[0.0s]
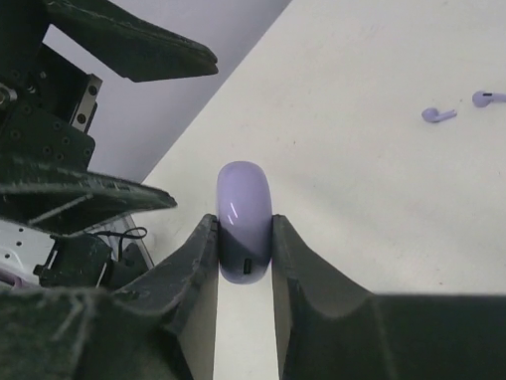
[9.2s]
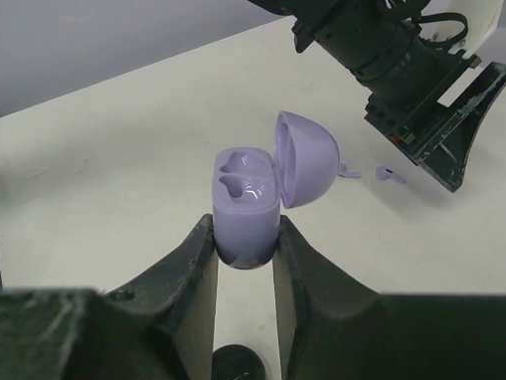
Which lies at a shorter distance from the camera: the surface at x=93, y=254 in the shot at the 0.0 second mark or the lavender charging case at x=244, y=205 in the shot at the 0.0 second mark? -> the lavender charging case at x=244, y=205 in the shot at the 0.0 second mark
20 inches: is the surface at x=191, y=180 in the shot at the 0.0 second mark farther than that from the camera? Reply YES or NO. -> YES
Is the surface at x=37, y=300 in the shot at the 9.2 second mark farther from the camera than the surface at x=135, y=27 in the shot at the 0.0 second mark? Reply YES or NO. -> NO
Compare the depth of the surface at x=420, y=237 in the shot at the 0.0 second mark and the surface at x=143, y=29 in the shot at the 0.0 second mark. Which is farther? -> the surface at x=420, y=237 in the shot at the 0.0 second mark
